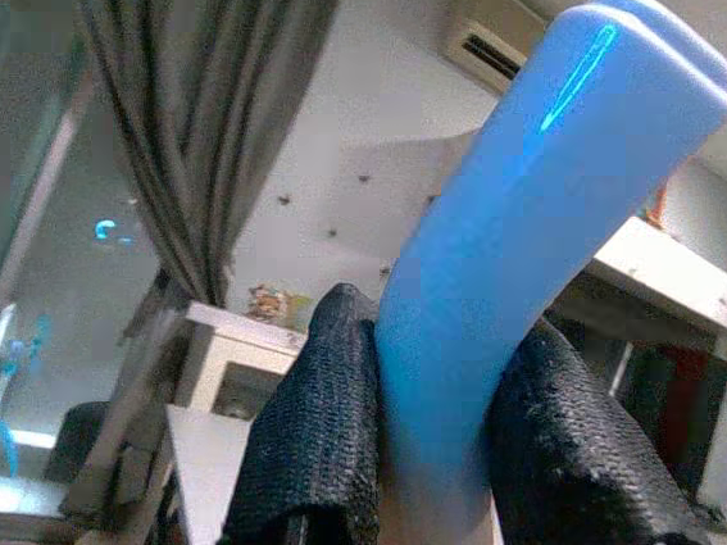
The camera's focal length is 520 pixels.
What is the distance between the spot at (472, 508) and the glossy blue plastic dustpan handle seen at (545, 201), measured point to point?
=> 0.05 metres
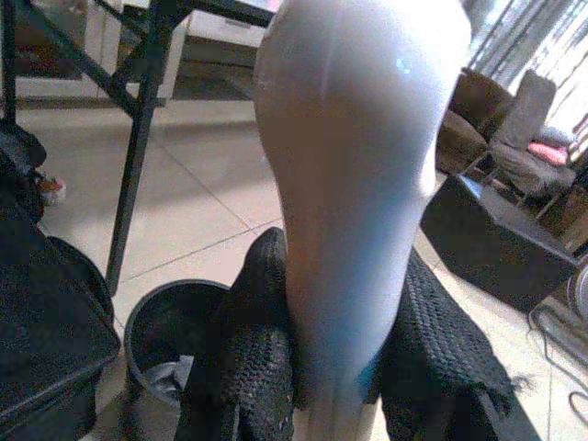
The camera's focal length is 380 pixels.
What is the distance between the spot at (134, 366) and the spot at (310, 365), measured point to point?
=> 0.56 metres
